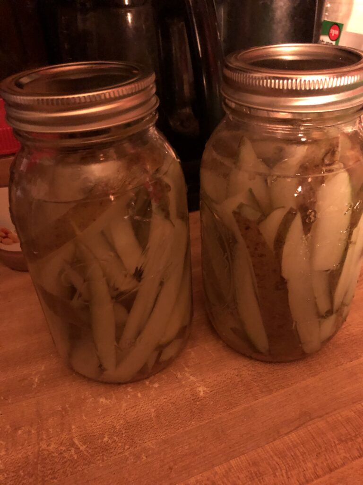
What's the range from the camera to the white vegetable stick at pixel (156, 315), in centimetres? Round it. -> 36
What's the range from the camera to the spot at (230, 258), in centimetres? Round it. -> 36
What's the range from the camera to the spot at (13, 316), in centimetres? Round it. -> 43
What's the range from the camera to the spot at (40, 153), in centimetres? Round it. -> 33
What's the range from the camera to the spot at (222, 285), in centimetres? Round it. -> 38
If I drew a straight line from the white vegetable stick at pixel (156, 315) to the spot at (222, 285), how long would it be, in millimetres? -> 44
